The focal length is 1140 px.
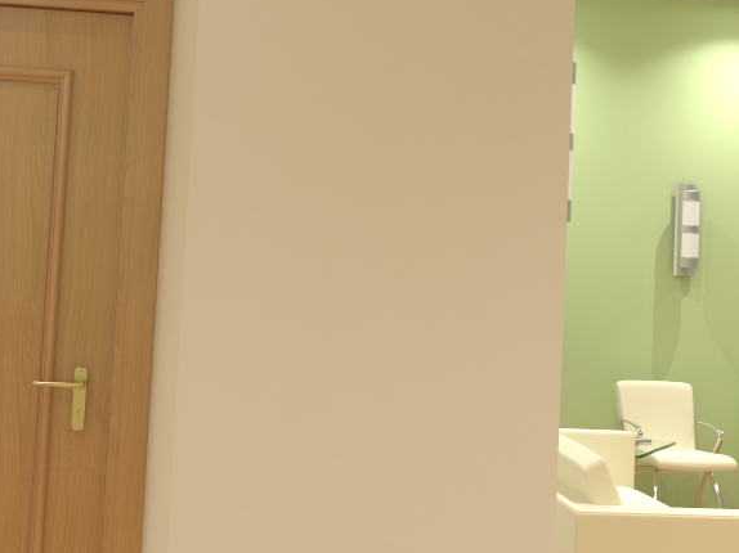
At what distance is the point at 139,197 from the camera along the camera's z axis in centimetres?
282

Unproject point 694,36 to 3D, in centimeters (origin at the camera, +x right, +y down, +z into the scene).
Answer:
(208, -154, 725)

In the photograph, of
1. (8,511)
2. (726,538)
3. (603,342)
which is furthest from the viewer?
(603,342)

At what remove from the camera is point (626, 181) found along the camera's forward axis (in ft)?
23.6

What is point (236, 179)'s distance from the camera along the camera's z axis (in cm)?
286

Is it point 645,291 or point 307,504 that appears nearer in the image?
point 307,504

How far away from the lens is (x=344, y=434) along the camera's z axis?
2889 millimetres

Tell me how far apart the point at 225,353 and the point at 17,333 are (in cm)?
51

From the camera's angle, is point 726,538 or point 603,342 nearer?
point 726,538

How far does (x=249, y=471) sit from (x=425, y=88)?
42.0 inches

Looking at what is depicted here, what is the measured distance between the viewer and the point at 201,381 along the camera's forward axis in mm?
2851

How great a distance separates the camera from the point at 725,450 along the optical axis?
726cm

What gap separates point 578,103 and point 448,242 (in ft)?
14.8

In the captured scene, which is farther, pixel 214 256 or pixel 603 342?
pixel 603 342

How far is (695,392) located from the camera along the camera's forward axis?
23.8 feet

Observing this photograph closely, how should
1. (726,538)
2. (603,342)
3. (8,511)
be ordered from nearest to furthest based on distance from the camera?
(8,511), (726,538), (603,342)

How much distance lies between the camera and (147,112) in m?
2.82

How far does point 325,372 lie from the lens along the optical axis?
288cm

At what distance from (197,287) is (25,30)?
774 mm

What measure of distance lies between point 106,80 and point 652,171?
198 inches

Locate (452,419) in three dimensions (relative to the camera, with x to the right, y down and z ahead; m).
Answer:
(0.21, 0.36, 2.92)

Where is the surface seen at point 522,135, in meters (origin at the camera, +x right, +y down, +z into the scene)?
(0.39, -0.37, 2.94)

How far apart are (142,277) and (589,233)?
15.7 ft
